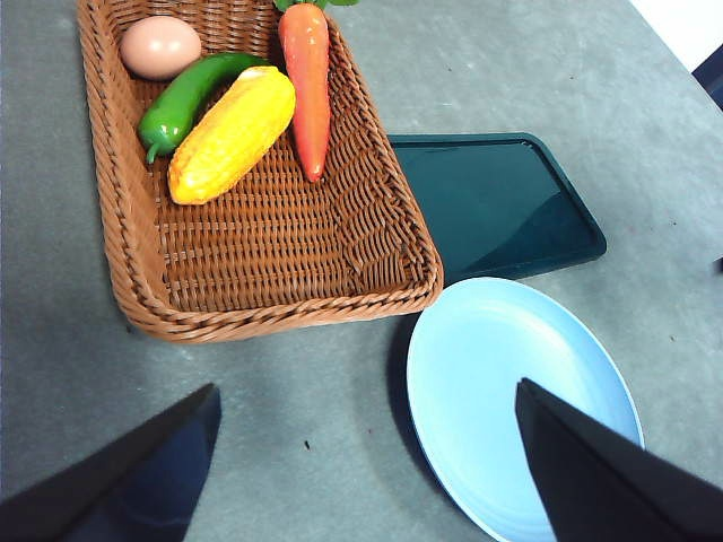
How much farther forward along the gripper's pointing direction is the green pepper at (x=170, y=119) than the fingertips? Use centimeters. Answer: Around 25.9 cm to go.
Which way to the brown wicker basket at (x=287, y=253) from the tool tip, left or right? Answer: The brown wicker basket at (x=287, y=253)? left.
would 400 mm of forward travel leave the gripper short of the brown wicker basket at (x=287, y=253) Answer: No.
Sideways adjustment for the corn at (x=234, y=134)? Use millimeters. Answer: Around 92 mm to the left.
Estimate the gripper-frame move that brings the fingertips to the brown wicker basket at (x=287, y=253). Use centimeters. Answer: Measured from the fingertips in the gripper's frame, the brown wicker basket at (x=287, y=253) lies 6.1 cm to the left, 4.7 cm down and 24.8 cm forward.
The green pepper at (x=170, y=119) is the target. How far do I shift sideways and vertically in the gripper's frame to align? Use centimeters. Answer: Aligning the claw with the green pepper at (x=170, y=119) in the gripper's own frame takes 13.7 cm to the left and 4.6 cm up.
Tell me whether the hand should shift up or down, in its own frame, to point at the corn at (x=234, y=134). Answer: For pointing at the corn at (x=234, y=134), the required vertical shift in the end effector's frame is up.
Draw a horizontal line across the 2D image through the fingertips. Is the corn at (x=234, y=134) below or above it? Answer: The corn at (x=234, y=134) appears above the fingertips in the 2D image.
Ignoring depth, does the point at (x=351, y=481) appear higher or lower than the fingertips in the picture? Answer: In the picture, the point at (x=351, y=481) appears lower than the fingertips.
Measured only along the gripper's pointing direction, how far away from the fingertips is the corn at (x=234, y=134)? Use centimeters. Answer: About 25.2 cm, forward only.
